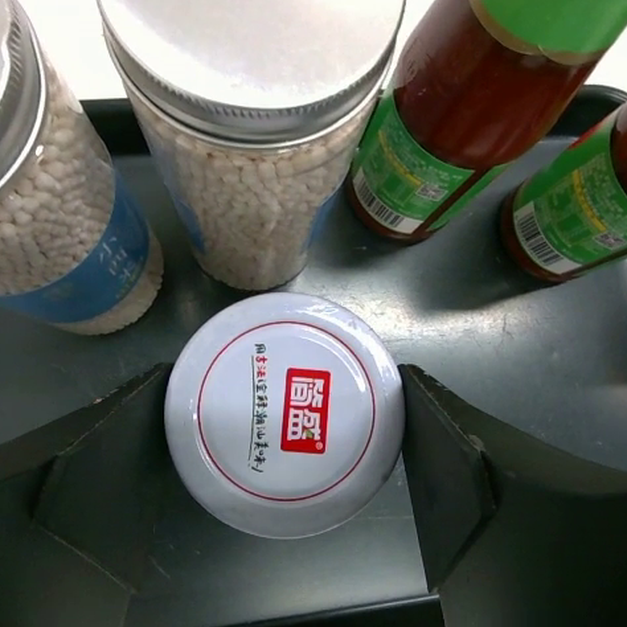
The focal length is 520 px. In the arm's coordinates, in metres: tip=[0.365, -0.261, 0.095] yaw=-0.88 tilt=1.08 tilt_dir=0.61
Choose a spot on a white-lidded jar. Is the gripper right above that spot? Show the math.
White-lidded jar: pixel (282, 412)
Spot straight below the gripper: (286, 377)
Error right in the image ≈ -0.004 m
Error up in the image ≈ -0.011 m
Image right, in the arm's axes = (cos(yaw), sin(yaw)) = (cos(-0.88), sin(-0.88)) = (0.637, -0.771)
Image up, in the arm's axes = (-sin(yaw), cos(yaw)) = (0.771, 0.637)
Move = error right × image right + error up × image up = -0.004 × (0.637, -0.771) + (-0.011) × (0.771, 0.637) = (-0.011, -0.004) m
New position = tip + move = (0.365, -0.261) + (-0.011, -0.004) = (0.354, -0.265) m
Length of the move = √((-0.011)² + (-0.004)²) = 0.012 m
Lined up (within 0.02 m)? 0.012 < 0.02, so yes
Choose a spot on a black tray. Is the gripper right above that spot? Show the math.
Black tray: pixel (523, 353)
Spot straight below the gripper: (286, 377)
Error right in the image ≈ 0.122 m
Error up in the image ≈ 0.017 m
Image right, in the arm's axes = (cos(yaw), sin(yaw)) = (cos(-0.88), sin(-0.88)) = (0.637, -0.771)
Image up, in the arm's axes = (-sin(yaw), cos(yaw)) = (0.771, 0.637)
Move = error right × image right + error up × image up = 0.122 × (0.637, -0.771) + 0.017 × (0.771, 0.637) = (0.091, -0.083) m
New position = tip + move = (0.365, -0.261) + (0.091, -0.083) = (0.456, -0.344) m
Length of the move = √(0.091² + (-0.083)²) = 0.123 m
Lined up (within 0.02 m)? 0.123 ≥ 0.02, so no
